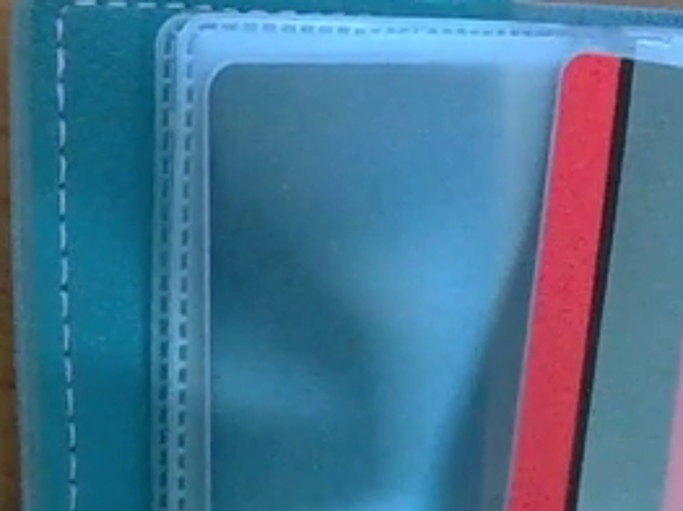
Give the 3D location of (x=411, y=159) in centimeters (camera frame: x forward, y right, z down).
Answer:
(10.3, 0.7, -1.0)

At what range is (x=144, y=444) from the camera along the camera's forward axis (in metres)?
0.092

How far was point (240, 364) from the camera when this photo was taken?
0.096 meters

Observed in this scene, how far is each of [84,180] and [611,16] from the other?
0.222 feet

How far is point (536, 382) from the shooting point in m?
0.115

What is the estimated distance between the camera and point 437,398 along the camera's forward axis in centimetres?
11.0

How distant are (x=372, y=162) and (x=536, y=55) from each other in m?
0.024

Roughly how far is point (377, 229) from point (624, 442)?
3.6cm

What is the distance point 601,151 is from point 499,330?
22 millimetres

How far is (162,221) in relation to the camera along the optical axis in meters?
0.089

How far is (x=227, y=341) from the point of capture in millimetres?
94

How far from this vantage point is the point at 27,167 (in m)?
0.083

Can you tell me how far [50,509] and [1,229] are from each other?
0.084 feet

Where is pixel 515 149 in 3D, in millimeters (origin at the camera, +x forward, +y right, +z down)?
(111, 18, -11)

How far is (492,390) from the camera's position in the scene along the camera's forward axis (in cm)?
11.4

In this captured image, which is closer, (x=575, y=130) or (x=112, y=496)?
(x=112, y=496)

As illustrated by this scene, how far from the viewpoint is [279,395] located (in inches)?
3.88

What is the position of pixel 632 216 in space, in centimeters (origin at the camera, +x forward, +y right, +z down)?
(11.1, 3.1, -0.4)
